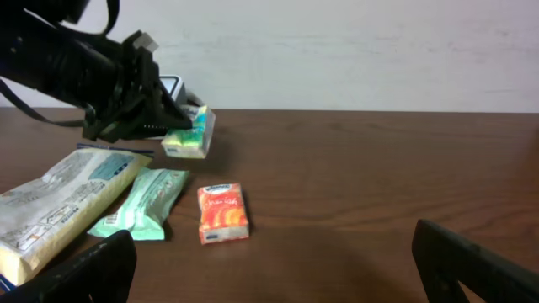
1. If the packet located at (49, 209) and the pale green pouch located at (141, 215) swapped places, on which side of the packet located at (49, 209) would the pale green pouch then be in the image, right or left?
left
2. Reading this image like a line of Arabic text, which would you reach first, the pale green pouch or the orange tissue pack?
the orange tissue pack
3. Would it be wrong to say the packet located at (49, 209) is in the right half of the picture?
yes
